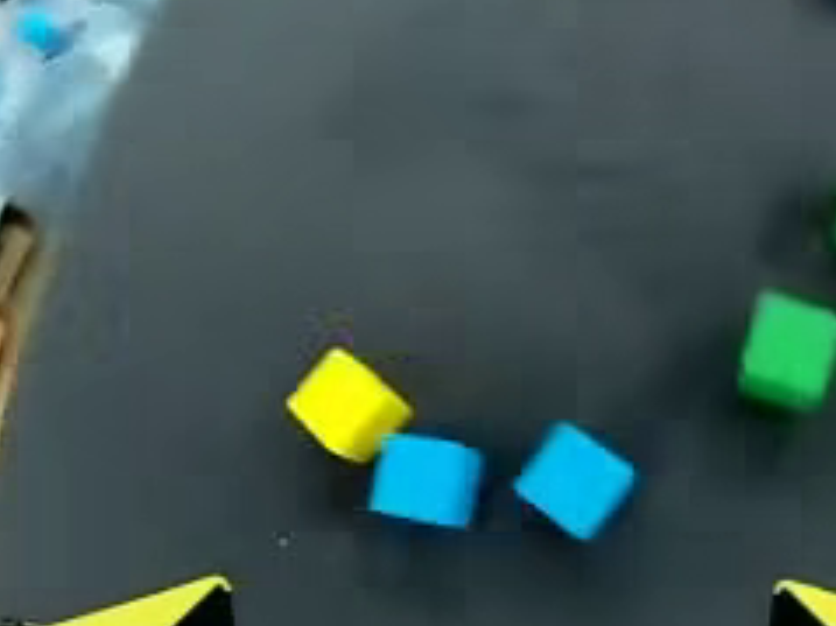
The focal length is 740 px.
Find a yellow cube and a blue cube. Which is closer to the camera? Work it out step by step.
Yellow cube: pixel (344, 403), depth ≈ 27.7 cm
Blue cube: pixel (578, 480), depth ≈ 24.8 cm
Depths: 24.8 < 27.7
Answer: blue cube
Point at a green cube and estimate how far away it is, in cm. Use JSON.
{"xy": [788, 361], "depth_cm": 24.4}
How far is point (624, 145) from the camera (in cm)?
31.8
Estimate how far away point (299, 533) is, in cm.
29.6
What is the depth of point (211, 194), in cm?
36.6
